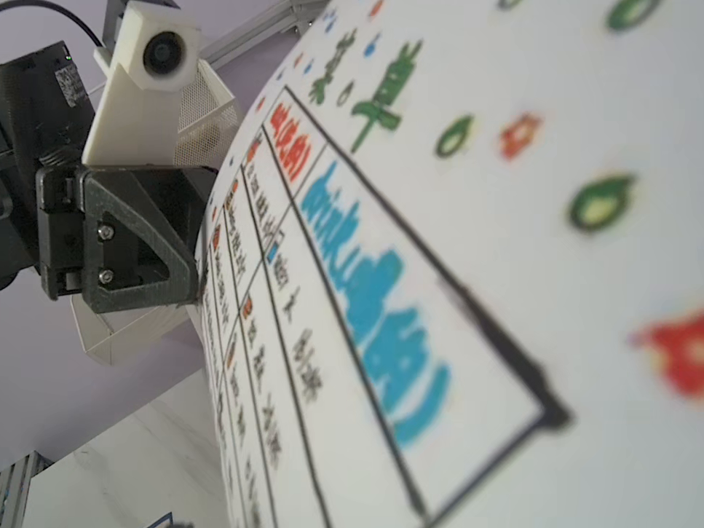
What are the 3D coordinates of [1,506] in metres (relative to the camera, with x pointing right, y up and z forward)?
(-0.565, -0.368, 0.688)

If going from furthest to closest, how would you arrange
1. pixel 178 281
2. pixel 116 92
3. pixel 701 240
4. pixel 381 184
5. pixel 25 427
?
pixel 25 427
pixel 116 92
pixel 178 281
pixel 381 184
pixel 701 240

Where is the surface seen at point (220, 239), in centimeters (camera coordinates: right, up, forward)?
(-4.9, 0.8, 17.4)

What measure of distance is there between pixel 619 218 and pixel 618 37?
17 millimetres

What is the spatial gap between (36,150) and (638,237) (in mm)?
308

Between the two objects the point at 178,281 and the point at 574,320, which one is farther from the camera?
the point at 178,281

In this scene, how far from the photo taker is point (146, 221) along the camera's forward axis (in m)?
0.198

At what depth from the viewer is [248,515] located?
0.301 feet

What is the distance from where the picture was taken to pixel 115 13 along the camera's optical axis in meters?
0.214

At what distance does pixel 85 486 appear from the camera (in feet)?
2.183

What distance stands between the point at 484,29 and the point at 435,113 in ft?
0.035

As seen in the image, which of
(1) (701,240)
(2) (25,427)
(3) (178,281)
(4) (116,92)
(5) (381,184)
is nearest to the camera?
(1) (701,240)

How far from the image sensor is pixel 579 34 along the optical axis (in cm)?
5.5

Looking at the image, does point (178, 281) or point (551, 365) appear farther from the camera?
point (178, 281)

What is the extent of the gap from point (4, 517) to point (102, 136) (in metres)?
0.741

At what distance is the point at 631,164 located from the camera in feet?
0.159

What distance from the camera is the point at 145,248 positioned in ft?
0.749

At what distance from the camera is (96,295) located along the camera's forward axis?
0.710 feet

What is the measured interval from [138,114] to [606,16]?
0.743ft

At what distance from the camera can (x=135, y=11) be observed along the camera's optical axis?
0.199 metres

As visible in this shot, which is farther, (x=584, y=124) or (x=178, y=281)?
(x=178, y=281)

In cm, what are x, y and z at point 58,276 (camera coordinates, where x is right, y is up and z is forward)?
(-15.3, -0.6, 22.9)

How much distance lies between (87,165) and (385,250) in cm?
22.2
